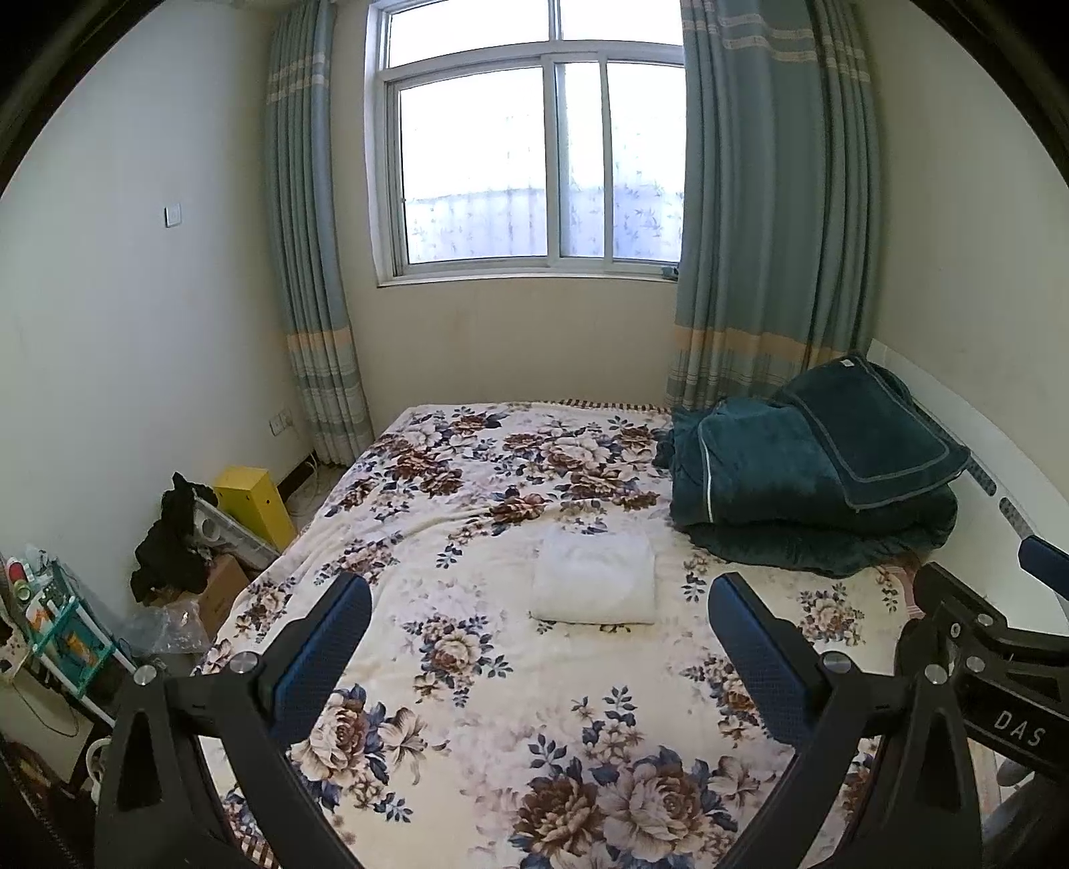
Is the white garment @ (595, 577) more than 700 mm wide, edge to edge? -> No
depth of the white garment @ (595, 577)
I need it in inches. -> Roughly 34.4 in
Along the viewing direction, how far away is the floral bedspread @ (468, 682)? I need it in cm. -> Roughly 65.8 cm
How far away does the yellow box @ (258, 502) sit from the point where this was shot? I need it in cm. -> Roughly 139.7 cm
